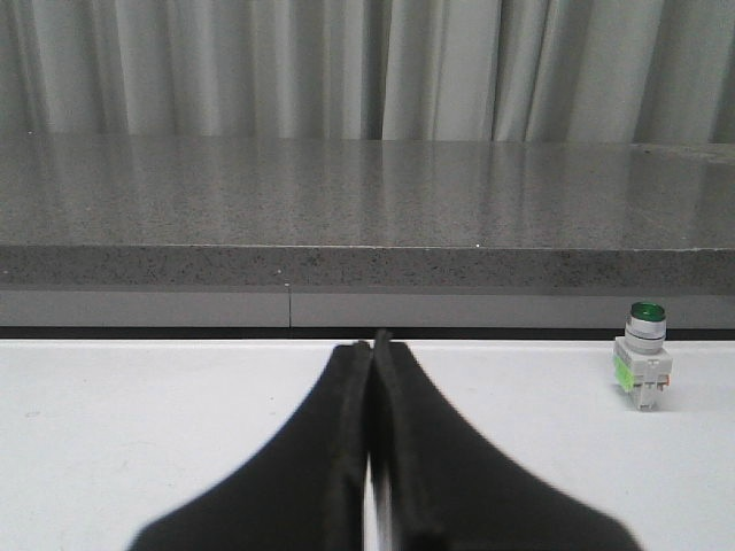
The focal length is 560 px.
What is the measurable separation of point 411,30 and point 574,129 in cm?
39.0

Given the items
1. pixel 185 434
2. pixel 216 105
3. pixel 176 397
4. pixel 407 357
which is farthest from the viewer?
pixel 216 105

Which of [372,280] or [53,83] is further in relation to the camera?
[53,83]

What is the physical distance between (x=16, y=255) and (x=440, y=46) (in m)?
0.787

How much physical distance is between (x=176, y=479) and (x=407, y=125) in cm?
83.8

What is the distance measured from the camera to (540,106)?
1.066m

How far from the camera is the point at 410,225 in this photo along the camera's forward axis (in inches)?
22.43

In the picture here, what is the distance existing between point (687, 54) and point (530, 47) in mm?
341

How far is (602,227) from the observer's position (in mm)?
567

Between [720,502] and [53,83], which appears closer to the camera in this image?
[720,502]

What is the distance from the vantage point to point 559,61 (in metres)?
1.051

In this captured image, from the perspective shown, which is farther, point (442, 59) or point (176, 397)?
point (442, 59)

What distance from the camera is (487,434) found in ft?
1.366

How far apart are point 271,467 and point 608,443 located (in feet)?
1.312

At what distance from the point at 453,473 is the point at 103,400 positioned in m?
0.449

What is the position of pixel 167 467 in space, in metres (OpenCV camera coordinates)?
(-0.135, 0.146, 0.379)

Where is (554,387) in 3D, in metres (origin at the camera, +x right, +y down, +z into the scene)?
(0.155, 0.115, 0.474)

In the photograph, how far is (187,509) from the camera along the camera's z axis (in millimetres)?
60

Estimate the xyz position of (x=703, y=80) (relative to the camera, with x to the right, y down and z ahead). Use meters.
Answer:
(0.650, -0.329, 1.103)

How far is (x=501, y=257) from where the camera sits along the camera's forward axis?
51.2 cm

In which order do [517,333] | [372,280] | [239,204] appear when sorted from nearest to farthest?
1. [372,280]
2. [517,333]
3. [239,204]

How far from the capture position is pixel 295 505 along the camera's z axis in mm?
61

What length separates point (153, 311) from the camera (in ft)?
1.787
